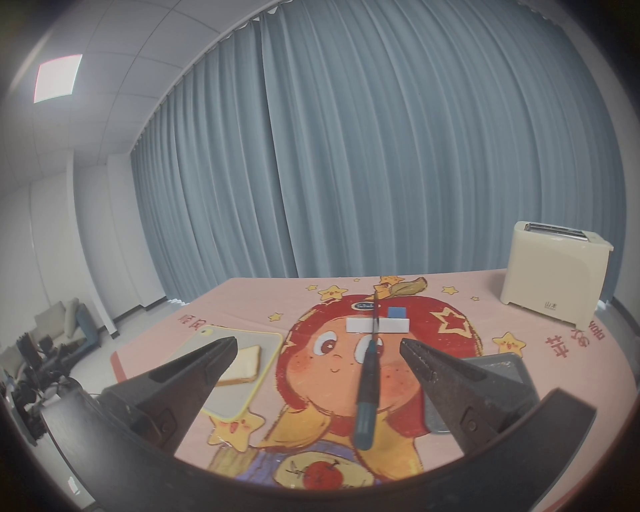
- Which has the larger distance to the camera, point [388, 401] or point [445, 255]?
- Point [445, 255].
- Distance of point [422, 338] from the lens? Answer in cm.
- 25.6 centimeters.
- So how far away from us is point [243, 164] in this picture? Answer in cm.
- 109.6 centimeters.
